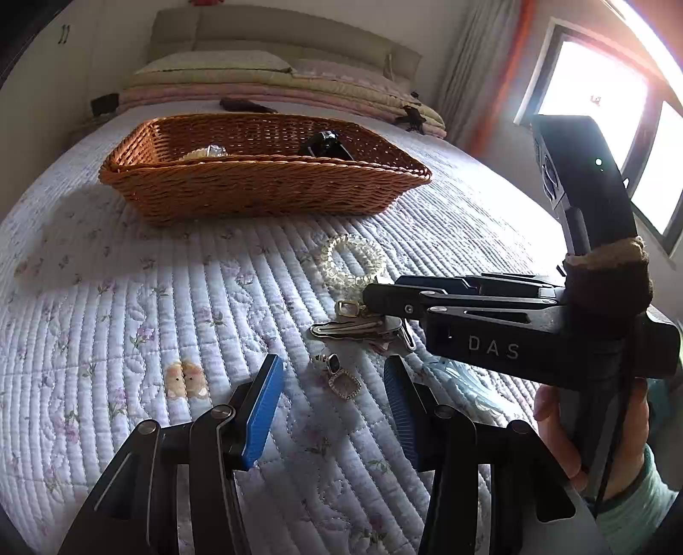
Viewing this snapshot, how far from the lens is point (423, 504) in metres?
0.09

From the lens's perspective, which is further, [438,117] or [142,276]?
[438,117]

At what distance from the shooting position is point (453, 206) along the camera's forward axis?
0.37 meters

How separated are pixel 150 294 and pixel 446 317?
15.8cm

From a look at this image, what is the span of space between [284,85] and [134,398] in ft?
4.01

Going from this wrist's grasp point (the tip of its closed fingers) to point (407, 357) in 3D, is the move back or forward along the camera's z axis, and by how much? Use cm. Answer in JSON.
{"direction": "forward", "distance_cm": 2.3}

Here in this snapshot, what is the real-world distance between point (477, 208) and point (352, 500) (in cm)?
47.9

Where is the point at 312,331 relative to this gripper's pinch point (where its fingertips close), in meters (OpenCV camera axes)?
(-0.013, -0.013, 0.014)

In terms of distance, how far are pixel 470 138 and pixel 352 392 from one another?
2282mm

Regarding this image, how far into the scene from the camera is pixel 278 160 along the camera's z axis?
0.515 feet

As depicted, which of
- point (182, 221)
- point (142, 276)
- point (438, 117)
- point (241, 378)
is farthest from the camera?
point (438, 117)

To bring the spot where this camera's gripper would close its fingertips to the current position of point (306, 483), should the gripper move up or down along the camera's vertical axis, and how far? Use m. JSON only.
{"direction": "down", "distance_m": 0.046}

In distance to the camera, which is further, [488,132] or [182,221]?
[488,132]

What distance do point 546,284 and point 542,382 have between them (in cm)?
7.9

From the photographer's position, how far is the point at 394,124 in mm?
1176

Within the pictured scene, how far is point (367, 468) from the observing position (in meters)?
0.10

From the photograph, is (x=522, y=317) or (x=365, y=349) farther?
(x=365, y=349)

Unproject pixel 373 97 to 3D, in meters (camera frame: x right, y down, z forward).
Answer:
(0.192, -0.983, 1.054)

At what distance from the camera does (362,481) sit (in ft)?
0.31

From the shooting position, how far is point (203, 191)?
0.16m

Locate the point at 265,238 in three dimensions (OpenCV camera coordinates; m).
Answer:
(-0.053, -0.041, 0.194)

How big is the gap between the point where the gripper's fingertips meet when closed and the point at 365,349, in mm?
25

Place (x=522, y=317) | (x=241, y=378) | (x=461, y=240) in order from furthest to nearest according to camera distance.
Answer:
(x=461, y=240), (x=241, y=378), (x=522, y=317)

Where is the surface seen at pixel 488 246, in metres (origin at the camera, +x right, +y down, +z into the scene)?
(0.202, -0.060, 0.303)

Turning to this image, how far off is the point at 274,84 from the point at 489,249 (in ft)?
3.59

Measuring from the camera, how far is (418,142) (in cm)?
86.1

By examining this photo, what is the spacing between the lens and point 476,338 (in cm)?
8.1
